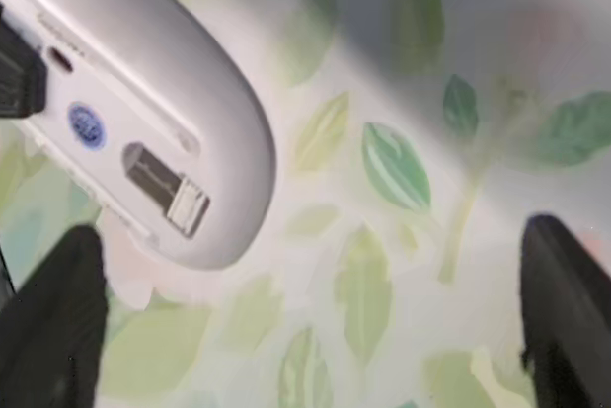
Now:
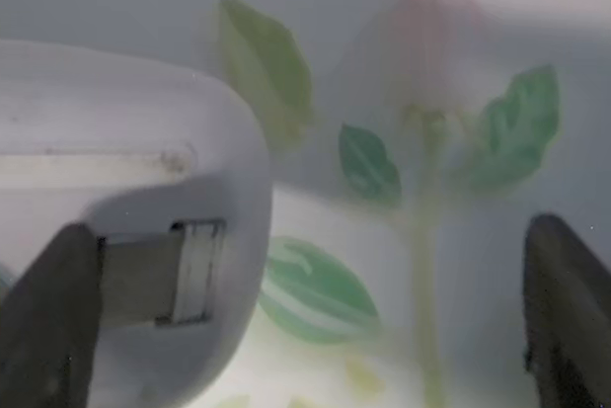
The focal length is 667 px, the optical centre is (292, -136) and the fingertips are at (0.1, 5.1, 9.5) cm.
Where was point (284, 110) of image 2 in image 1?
[420, 49]
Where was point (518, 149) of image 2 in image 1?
[572, 144]
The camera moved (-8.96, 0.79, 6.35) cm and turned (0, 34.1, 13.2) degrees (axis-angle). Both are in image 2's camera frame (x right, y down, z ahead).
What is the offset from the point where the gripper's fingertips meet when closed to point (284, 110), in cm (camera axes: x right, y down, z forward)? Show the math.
Same point in image 1: (420, 49)
Lens distortion: small
Corrected for the turn = (420, 49) rotated by (0, -34.1, -13.2) degrees = (53, 70)
Disparity in x = 53 - 284 = -231 px
Pixels from centre = 53 - 292 = -239 px
Depth = (focal length · move right - pixels from centre · move ahead) / disparity = (667 · (-8.96) - (-239) · 6.35) / (-231) = (-5976.32 - (-1517.65)) / (-231) = -4458.67 / (-231) = 19.3 cm
Right of the camera ≈ -0.2 cm
Down from the camera ≈ 6.6 cm
Offset = (right, down, depth) - fingertips = (-0.2, 6.6, 19.3) - (0.1, 5.1, 9.5) = (-0.3, 1.5, 9.8) cm
Between the fingers? no
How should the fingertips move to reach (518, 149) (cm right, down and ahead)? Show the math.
Same point in image 1: (572, 144)
Lens distortion: small
Corrected for the turn = (572, 144) rotated by (0, -34.1, -13.2) degrees = (214, 100)
Disparity in x = 214 - 518 = -304 px
Pixels from centre = 214 - 292 = -78 px
Depth = (focal length · move right - pixels from centre · move ahead) / disparity = (667 · (-8.96) - (-78) · 6.35) / (-304) = (-5976.32 - (-495.3)) / (-304) = -5481.02 / (-304) = 18.0 cm
Right of the camera ≈ 6.1 cm
Down from the camera ≈ 7.1 cm
Offset = (right, down, depth) - fingertips = (6.1, 7.1, 18.0) - (0.1, 5.1, 9.5) = (6.0, 2.0, 8.5) cm
Between the fingers? no
